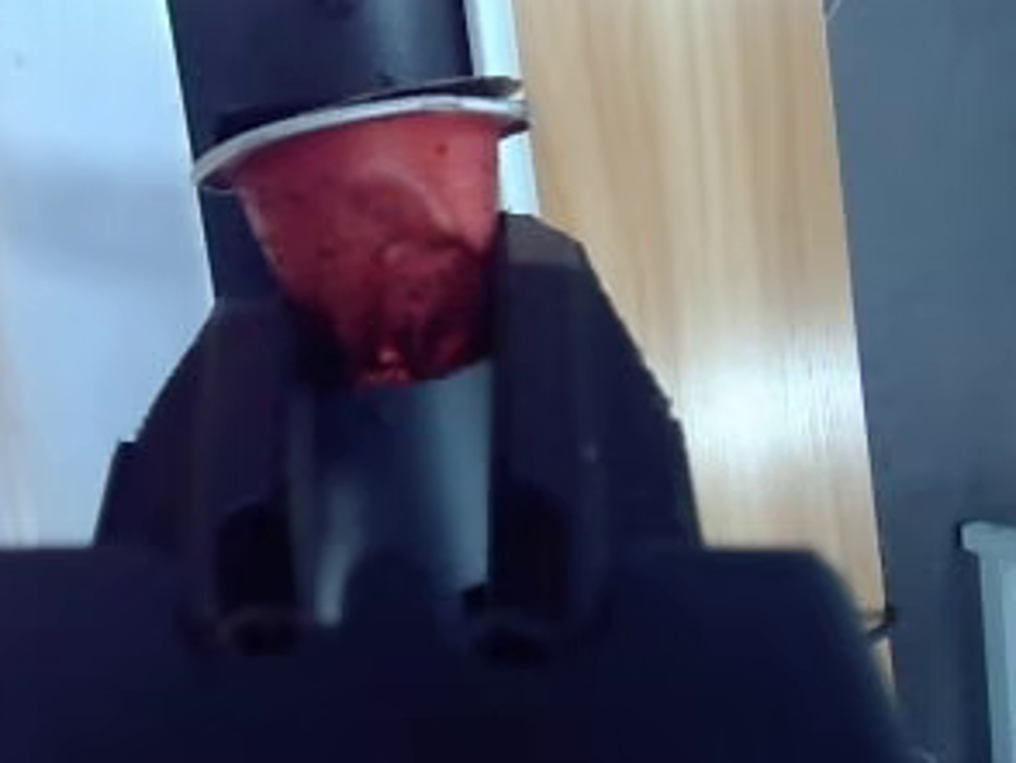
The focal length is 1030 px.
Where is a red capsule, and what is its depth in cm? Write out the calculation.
Pixel: (371, 246)
Edges: (361, 115), (361, 381)
Size in pixels = 381 − 115 = 266 px
Real size ≈ 2.6 cm
Distance from the camera = focal length × real size / size in pixels = 1030 × 2.6 / 266 = 10.1 cm
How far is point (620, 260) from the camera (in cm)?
44.8
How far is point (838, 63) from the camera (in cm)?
155.0
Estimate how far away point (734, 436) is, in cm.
47.9
